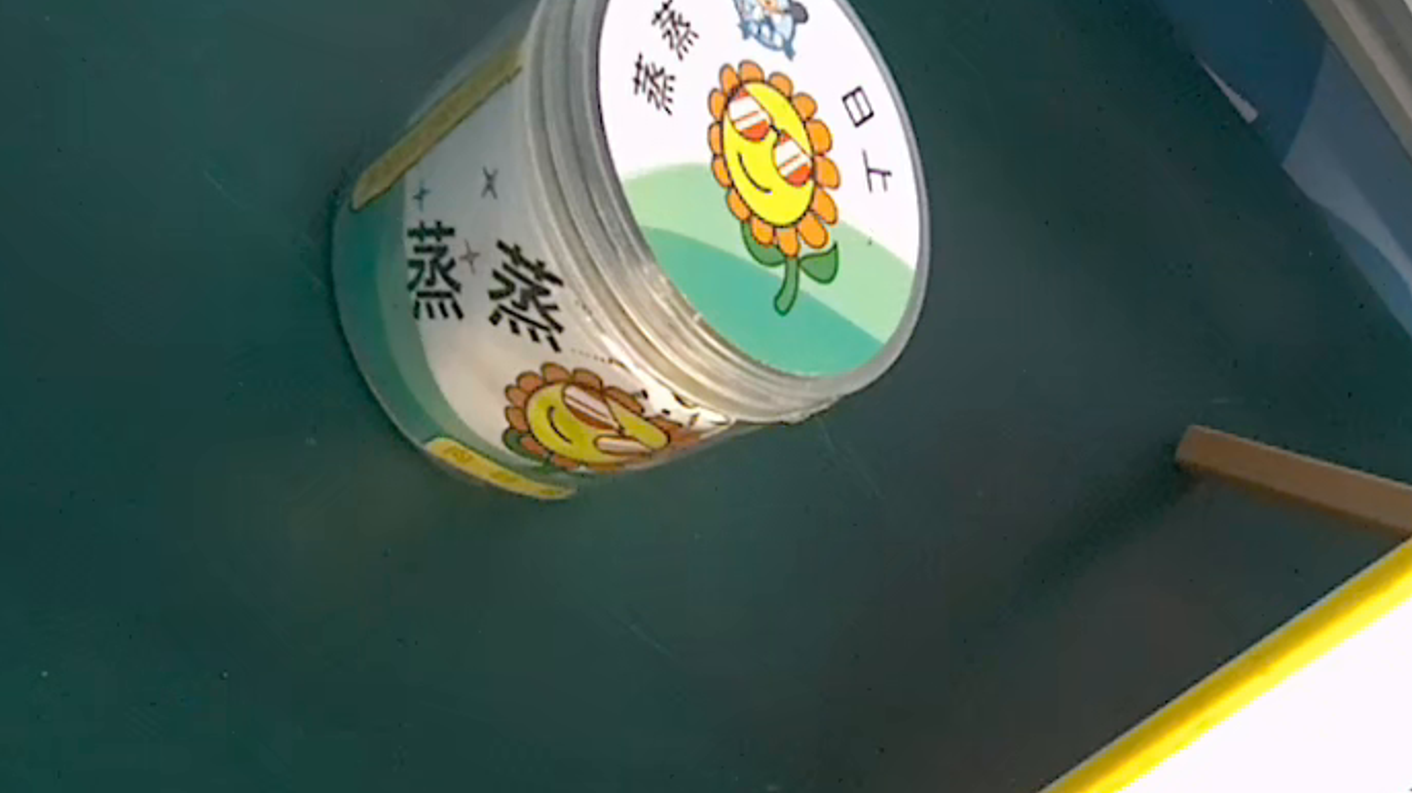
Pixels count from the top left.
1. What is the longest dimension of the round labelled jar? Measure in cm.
~11.1 cm
